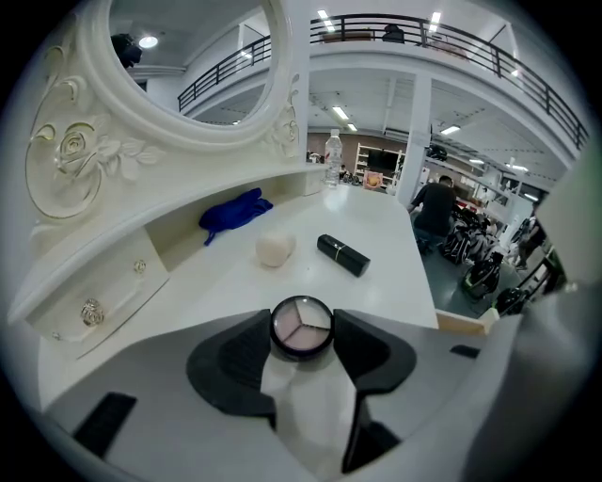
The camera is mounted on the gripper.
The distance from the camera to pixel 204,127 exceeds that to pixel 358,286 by 1.6 inches.
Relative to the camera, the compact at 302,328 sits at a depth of 3.7 inches.
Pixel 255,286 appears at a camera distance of 5.7 inches.
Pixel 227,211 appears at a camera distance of 9.7 inches.
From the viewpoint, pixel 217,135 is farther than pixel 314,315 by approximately 4.4 inches.
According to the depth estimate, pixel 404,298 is 5.2 inches from the camera.
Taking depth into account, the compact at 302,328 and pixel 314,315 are 0.6 inches apart.
